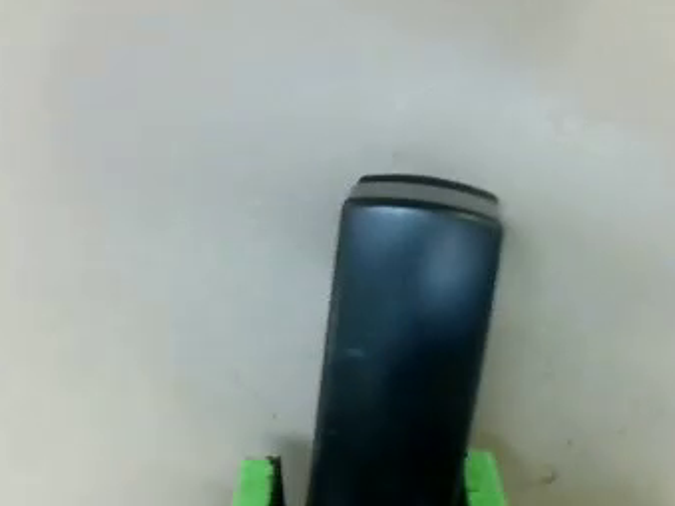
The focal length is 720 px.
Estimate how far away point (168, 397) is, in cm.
17.8
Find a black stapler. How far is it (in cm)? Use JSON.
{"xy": [399, 341], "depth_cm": 11.7}
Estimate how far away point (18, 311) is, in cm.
18.3
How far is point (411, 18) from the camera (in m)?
0.16
